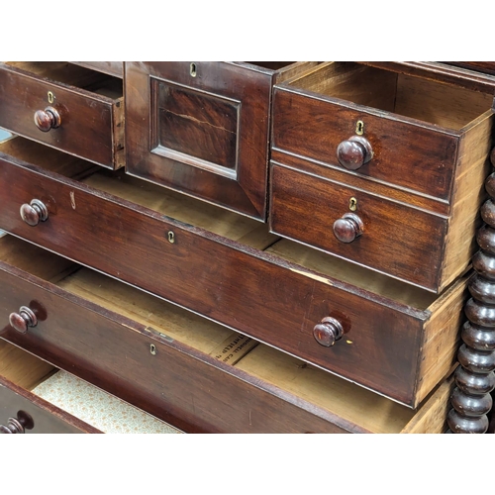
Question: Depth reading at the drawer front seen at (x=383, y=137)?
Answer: It's 8.4 feet away.

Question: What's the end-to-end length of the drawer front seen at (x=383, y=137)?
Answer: I'd say 1.1 feet.

